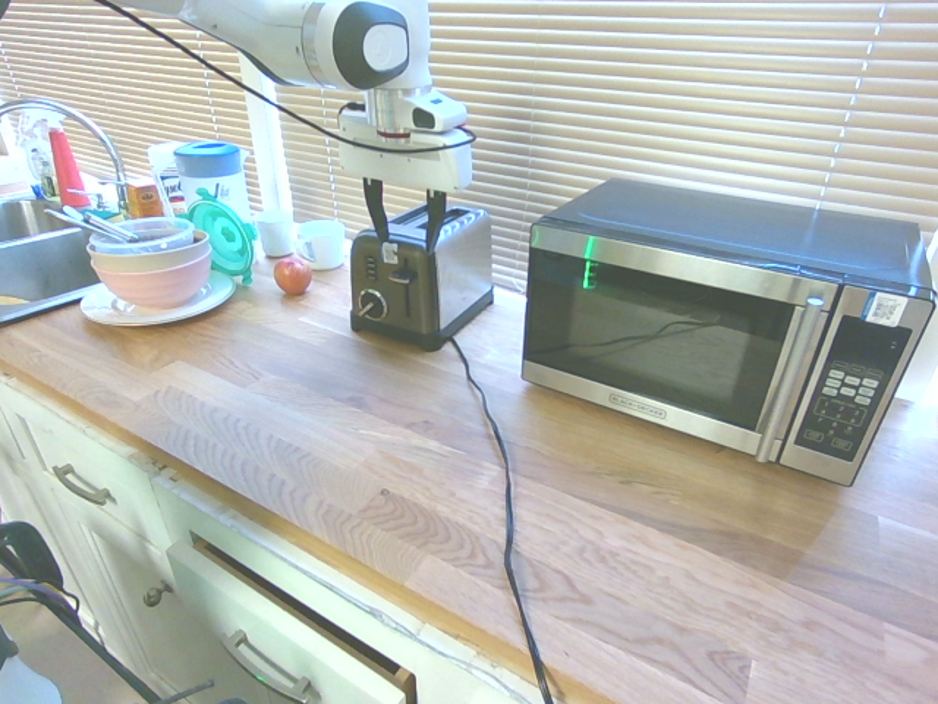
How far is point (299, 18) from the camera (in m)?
0.612
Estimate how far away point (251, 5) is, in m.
0.620
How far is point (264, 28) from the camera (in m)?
0.636
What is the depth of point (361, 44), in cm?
60.0
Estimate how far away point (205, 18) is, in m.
0.577
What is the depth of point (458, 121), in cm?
71.4
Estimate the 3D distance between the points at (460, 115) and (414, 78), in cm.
6.9
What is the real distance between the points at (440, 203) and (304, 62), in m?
0.235
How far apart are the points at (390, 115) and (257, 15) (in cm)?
17.3
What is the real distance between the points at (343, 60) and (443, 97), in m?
0.161
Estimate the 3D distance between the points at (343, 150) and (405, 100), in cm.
14.6
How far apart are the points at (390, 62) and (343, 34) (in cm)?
6.2
